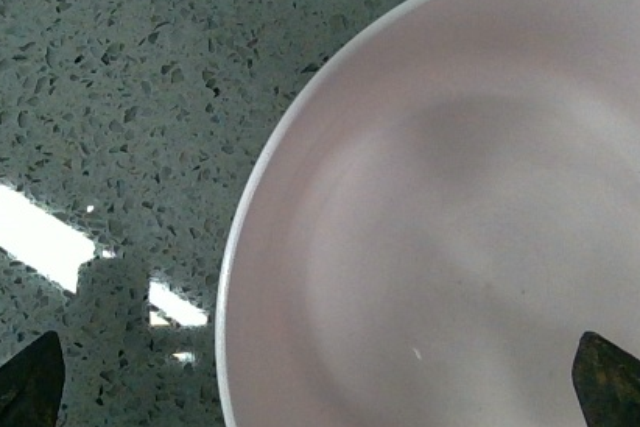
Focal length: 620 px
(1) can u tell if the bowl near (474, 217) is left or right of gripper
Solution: Right.
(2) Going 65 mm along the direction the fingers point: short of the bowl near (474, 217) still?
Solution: No.
